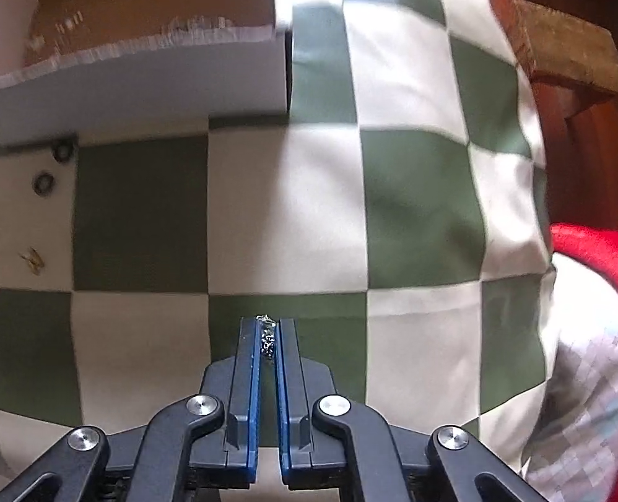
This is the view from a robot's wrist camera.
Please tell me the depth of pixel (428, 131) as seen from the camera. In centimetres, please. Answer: About 18.6 centimetres
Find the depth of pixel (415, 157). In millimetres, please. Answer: About 184 millimetres
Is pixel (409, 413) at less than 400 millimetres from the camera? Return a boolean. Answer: True
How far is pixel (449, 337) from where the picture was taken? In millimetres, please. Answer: About 183 millimetres
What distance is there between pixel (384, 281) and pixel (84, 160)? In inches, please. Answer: About 6.6 inches
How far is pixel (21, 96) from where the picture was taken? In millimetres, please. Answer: About 120 millimetres
